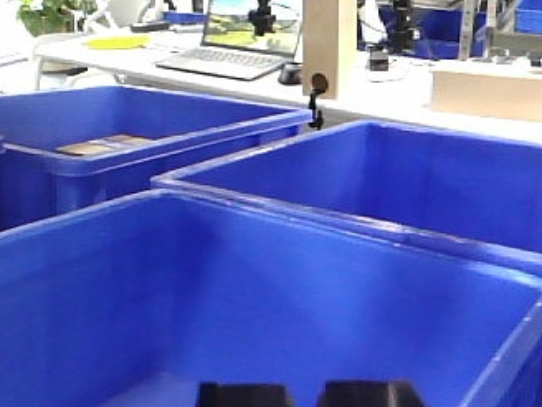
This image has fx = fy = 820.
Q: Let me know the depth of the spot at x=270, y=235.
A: 59.3 cm
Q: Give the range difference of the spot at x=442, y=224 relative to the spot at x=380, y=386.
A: 87.4 cm
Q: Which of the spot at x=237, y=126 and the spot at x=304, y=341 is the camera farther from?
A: The spot at x=237, y=126
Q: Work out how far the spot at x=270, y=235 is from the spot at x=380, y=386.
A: 46.7 cm
